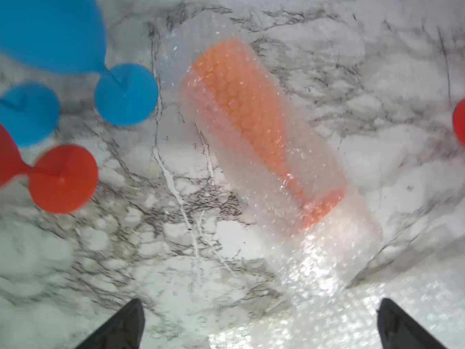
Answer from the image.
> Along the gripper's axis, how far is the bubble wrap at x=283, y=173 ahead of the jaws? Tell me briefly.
Looks like 113 millimetres.
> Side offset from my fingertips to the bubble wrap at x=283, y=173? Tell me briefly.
24 millimetres right, more or less.
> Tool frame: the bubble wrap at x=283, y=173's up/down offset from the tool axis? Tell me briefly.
Nudge it 4 millimetres up.
